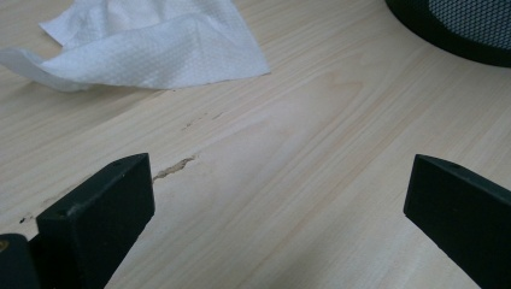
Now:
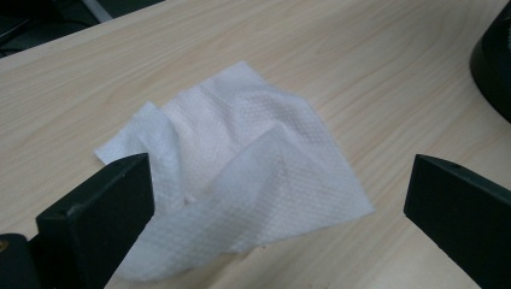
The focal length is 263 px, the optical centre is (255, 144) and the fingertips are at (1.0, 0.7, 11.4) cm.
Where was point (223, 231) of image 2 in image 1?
[133, 63]
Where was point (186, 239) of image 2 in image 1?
[99, 57]
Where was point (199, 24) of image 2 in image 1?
out of view
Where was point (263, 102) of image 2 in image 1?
out of view
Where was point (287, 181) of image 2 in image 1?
[199, 47]
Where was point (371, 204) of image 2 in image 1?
[269, 68]
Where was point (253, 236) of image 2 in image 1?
[164, 80]
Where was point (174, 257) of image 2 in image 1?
[88, 68]
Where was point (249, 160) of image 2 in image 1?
[168, 28]
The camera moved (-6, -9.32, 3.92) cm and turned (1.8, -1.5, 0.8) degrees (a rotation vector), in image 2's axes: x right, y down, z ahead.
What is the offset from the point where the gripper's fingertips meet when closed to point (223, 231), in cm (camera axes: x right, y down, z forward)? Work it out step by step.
Match in image 1: (133, 63)
Lens distortion: small
Corrected for the turn = (133, 63) rotated by (-1.8, 1.5, -0.8) degrees = (141, 74)
Parallax in y = 74 - 231 = -157 px
Pixels from centre = 74 - 144 = -70 px
Depth = (focal length × move down - pixels from centre × move ahead) / parallax = (263 × (-9.32) - (-70) × 3.92) / (-157) = (-2451.16 - (-274.4)) / (-157) = -2176.76 / (-157) = 13.9 cm
Right of the camera = (x - centre x) × depth / focal length = (223 - 255) × 13.9 / 263 = -1.7 cm
Down from the camera = (y - centre y) × depth / focal length = (231 - 144) × 13.9 / 263 = 4.6 cm
Offset = (right, down, depth) - fingertips = (-1.7, 4.6, 13.9) - (1.0, 0.7, 11.4) = (-2.7, 3.9, 2.5) cm
Is that point where the fingertips would close? no
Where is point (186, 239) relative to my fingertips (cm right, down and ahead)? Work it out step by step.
Match in image 1: (99, 57)
Lens distortion: small
Corrected for the turn = (99, 57) rotated by (-1.8, 1.5, -0.8) degrees = (108, 69)
Parallax in y = 69 - 239 = -170 px
Pixels from centre = 69 - 144 = -75 px
Depth = (focal length × move down - pixels from centre × move ahead) / parallax = (263 × (-9.32) - (-75) × 3.92) / (-170) = (-2451.16 - (-294)) / (-170) = -2157.16 / (-170) = 12.7 cm
Right of the camera = (x - centre x) × depth / focal length = (186 - 255) × 12.7 / 263 = -3.3 cm
Down from the camera = (y - centre y) × depth / focal length = (239 - 144) × 12.7 / 263 = 4.6 cm
Offset = (right, down, depth) - fingertips = (-3.3, 4.6, 12.7) - (1.0, 0.7, 11.4) = (-4.3, 3.9, 1.3) cm
Is that point where the fingertips would close? no
